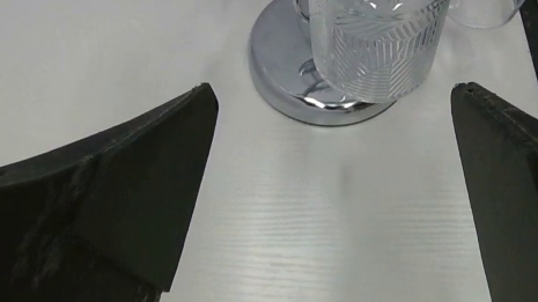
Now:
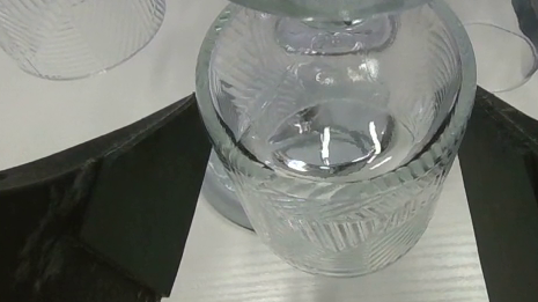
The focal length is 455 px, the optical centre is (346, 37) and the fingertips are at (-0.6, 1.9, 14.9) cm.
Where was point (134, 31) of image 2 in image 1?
out of view
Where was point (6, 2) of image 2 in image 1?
out of view
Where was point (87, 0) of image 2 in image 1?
out of view
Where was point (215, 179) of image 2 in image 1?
[268, 81]
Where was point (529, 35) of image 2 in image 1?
out of view
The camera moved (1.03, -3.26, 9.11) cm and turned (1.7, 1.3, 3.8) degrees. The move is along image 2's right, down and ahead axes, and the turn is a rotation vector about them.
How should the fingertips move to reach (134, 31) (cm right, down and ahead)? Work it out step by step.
Same point in image 1: out of view, so can't triangulate
Depth by eye: about 19.5 cm
Right of the camera = (x - centre x) * depth / focal length = (134 - 346) * 19.5 / 455 = -9.1 cm
Down from the camera = (y - centre y) * depth / focal length = (31 - 37) * 19.5 / 455 = -0.3 cm
From the fingertips = (right, down, depth) - fingertips = (-9.1, -0.3, 19.5) - (-0.6, 1.9, 14.9) = (-8.5, -2.2, 4.6) cm
Between the fingers? no
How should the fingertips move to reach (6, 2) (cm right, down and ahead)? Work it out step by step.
Same point in image 1: out of view, so can't triangulate
Depth by eye: about 15.9 cm
Right of the camera: about -12.1 cm
Down from the camera: about -1.2 cm
From the fingertips = (right, down, depth) - fingertips = (-12.1, -1.2, 15.9) - (-0.6, 1.9, 14.9) = (-11.5, -3.1, 1.0) cm
Between the fingers? no
